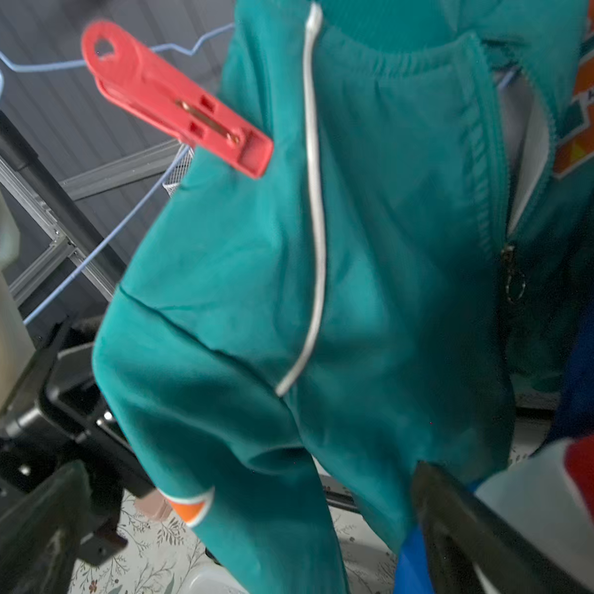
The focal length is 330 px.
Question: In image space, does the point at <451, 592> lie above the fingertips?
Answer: No.

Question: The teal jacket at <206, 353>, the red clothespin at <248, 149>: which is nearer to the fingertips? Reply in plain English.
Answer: That would be the teal jacket.

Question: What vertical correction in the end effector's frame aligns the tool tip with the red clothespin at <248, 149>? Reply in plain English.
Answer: The gripper should go 77 mm up.

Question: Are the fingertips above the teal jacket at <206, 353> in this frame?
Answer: No.

